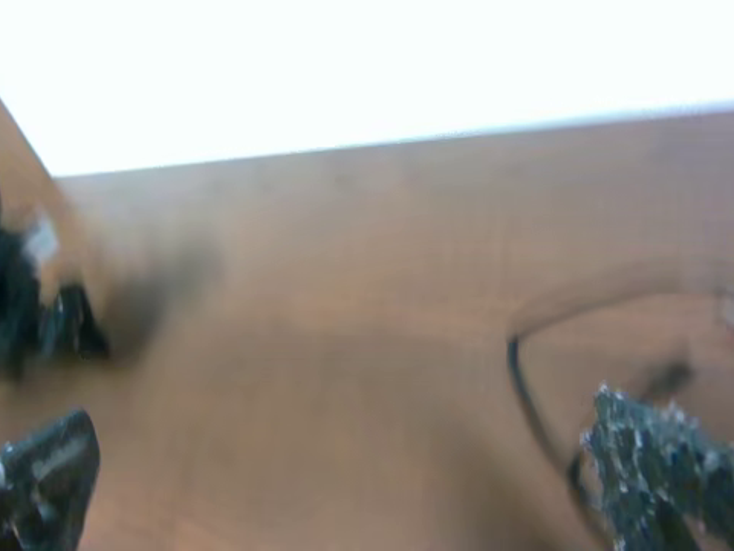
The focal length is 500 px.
which is nearer, the spot at [624, 254] or the spot at [205, 524]
Answer: The spot at [205, 524].
What's the as-the-crow-flies distance from the spot at [142, 455] to the spot at [624, 254]?
Answer: 366 millimeters.
Estimate how far from the lens the spot at [577, 369] is.
Answer: 302 millimeters.
Depth reading at the spot at [630, 441]?
Answer: 81 millimeters.
Compare the depth of the spot at [722, 117] and the spot at [142, 455]. Which is farther?
Answer: The spot at [722, 117].
